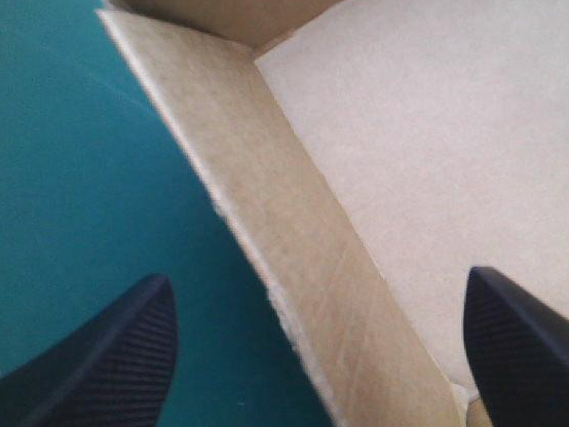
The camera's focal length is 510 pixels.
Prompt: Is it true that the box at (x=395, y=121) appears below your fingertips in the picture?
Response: No

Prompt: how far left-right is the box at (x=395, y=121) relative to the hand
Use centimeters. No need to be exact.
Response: Right: 3 centimeters

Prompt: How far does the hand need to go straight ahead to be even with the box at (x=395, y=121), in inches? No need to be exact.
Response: Roughly 4 inches

